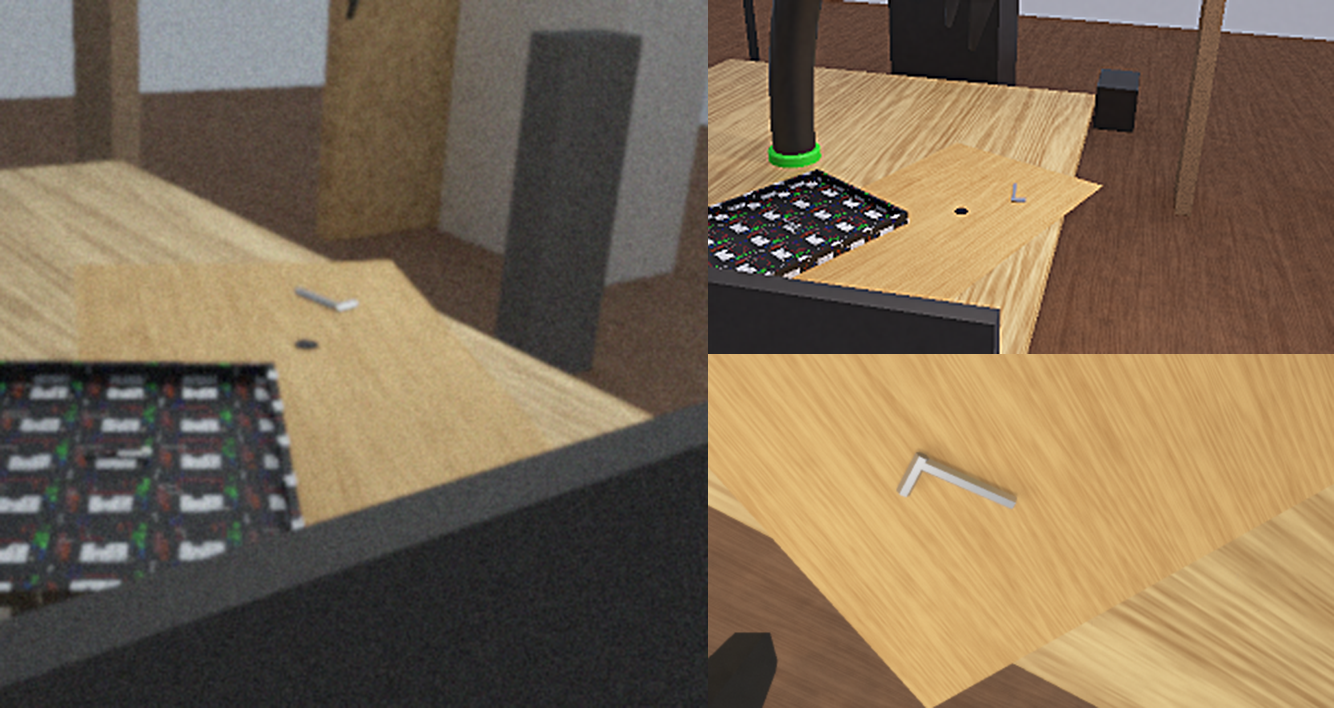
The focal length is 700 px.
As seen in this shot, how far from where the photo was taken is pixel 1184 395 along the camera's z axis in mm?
368

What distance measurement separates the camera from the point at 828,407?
1.140 feet

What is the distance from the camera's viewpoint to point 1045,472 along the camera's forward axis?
38.0cm

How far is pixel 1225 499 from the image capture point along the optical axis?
0.403 m

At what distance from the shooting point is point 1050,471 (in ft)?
1.247

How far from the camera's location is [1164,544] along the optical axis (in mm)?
413

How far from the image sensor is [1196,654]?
18.03 inches

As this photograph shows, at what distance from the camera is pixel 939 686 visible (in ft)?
1.450

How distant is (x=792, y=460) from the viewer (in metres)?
0.359
